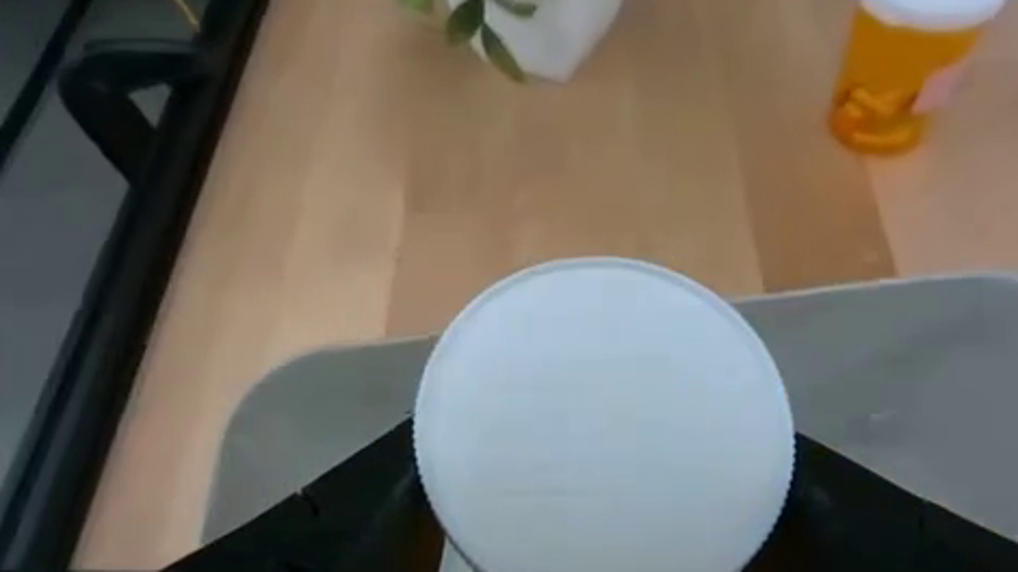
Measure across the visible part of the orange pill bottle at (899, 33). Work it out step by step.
Actual span ≈ 4.1 cm
Edge pixels: (859, 9), (961, 70)
Span in pixels = √((961 − 859)² + (70 − 9)²) = 119 px
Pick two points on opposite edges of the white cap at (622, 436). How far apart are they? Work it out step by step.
Actual span ≈ 4.4 cm
Edge pixels: (417, 452), (791, 423)
Span in pixels = √((791 − 417)² + (452 − 423)²) = 375 px
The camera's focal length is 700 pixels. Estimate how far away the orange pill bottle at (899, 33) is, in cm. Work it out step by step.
Distance = focal length × actual span / span in pixels = 700 × 4.1 / 119 = 24.1 cm
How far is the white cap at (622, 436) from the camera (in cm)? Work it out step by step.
Distance = focal length × actual span / span in pixels = 700 × 4.4 / 375 = 8.2 cm
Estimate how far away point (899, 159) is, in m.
0.27
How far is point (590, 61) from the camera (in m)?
0.33
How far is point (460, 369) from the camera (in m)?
0.09
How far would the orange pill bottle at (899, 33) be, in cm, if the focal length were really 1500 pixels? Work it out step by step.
Distance = focal length × actual span / span in pixels = 1500 × 4.1 / 119 = 51.7 cm
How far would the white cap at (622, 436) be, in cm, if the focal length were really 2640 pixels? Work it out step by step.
Distance = focal length × actual span / span in pixels = 2640 × 4.4 / 375 = 31.0 cm
